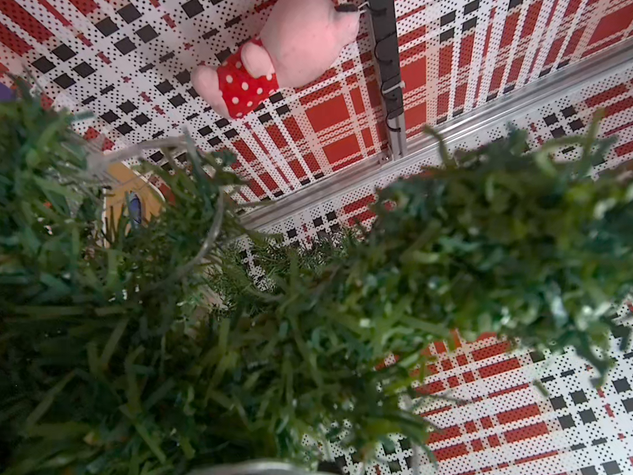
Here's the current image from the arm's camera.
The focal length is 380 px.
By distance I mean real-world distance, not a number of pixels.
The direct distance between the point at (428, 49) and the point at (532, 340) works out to 639 mm.
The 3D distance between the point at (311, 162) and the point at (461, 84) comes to 311 mm.
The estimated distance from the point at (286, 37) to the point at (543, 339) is 415 mm.
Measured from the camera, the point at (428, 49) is 640 mm away.
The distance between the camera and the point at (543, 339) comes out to 88 mm.
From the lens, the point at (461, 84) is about 744 mm away.
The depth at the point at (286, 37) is 427 mm.
